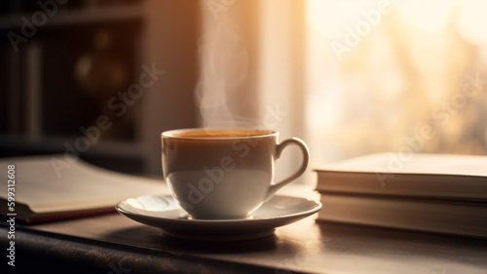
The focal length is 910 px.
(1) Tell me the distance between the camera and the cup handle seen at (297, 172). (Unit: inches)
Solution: 26.5 inches.
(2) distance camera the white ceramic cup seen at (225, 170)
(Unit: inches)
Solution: 25.3 inches.
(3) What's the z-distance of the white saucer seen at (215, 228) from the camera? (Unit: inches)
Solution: 24.0 inches.
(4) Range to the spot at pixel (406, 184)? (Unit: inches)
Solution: 26.0 inches.
